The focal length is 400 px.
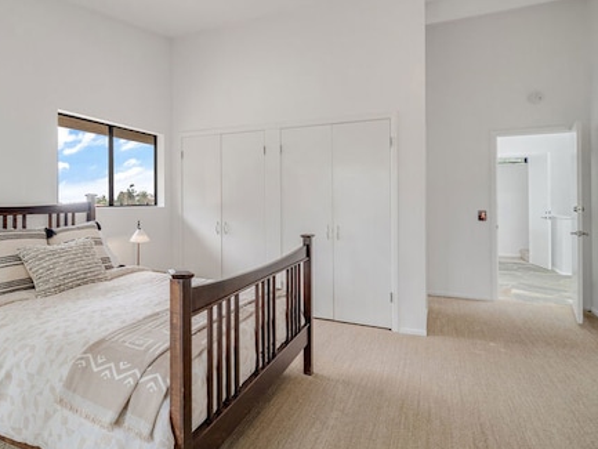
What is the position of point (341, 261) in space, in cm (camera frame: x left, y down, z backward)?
(-40, 37, -409)

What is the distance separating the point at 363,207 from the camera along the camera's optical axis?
3.99 m

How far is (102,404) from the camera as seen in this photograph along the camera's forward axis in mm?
1382

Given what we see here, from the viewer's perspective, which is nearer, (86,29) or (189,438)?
(189,438)

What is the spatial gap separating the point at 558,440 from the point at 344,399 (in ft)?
3.51

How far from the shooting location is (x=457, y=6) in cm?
416

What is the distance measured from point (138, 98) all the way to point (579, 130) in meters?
4.43

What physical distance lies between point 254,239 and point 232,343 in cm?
255

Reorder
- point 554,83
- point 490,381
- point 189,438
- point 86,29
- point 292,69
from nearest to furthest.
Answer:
point 189,438 < point 490,381 < point 86,29 < point 292,69 < point 554,83

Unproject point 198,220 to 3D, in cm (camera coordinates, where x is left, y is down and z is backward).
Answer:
(119, -5, -458)

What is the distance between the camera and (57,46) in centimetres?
321

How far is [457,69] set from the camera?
17.5 feet

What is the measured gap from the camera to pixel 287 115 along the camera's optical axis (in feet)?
13.8

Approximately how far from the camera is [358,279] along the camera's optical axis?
404 centimetres

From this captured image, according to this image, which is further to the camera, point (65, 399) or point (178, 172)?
point (178, 172)

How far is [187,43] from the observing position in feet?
14.8

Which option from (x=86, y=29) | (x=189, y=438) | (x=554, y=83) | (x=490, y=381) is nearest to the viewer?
(x=189, y=438)

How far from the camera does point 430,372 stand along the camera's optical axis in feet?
9.89

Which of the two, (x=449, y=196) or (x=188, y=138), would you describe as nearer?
(x=188, y=138)

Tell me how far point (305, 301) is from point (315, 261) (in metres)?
1.28

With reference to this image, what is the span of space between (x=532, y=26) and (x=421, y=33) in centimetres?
207

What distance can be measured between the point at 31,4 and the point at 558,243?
8115 mm

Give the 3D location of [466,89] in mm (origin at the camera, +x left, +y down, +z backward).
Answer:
(-2009, -1664, -5299)
